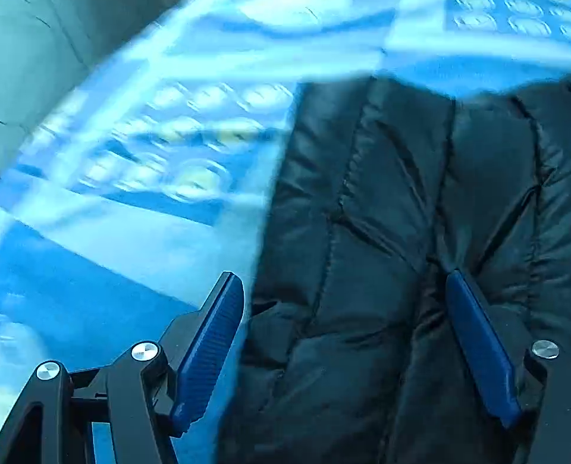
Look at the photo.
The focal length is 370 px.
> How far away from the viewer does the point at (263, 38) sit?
Somewhere near 0.309 m.
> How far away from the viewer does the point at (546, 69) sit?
Somewhere near 0.192 m.
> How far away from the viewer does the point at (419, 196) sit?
Somewhere near 0.128 m.
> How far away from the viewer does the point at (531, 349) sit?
Somewhere near 0.065 m.
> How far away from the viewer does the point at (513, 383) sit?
Somewhere near 0.061 m.
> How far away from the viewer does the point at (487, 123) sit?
Somewhere near 0.141 m.
